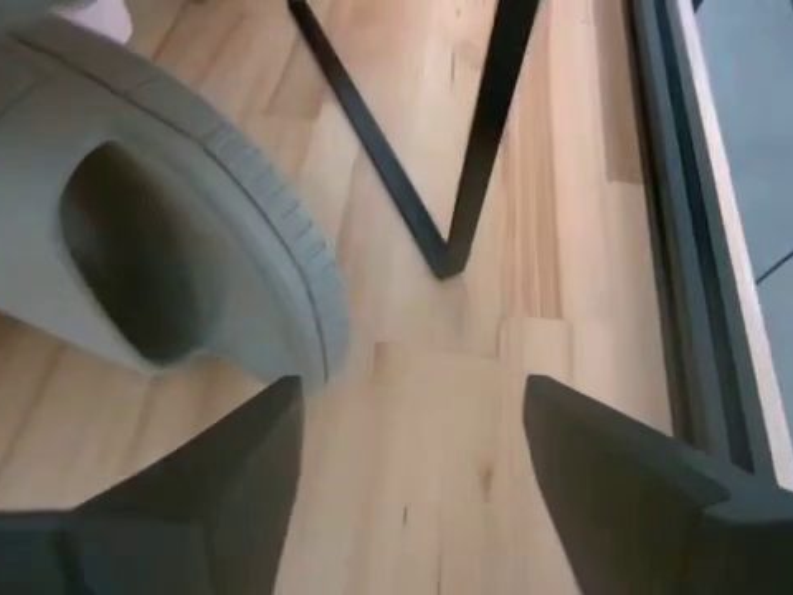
Is the grey slide seen at (28, 159) to the gripper's left or to its right?

left

depth from camera for the grey slide seen at (28, 159)

11.8cm

Would the jaws have to travel up or down in the wrist-cam image to be aimed directly at the grey slide seen at (28, 159)?

up

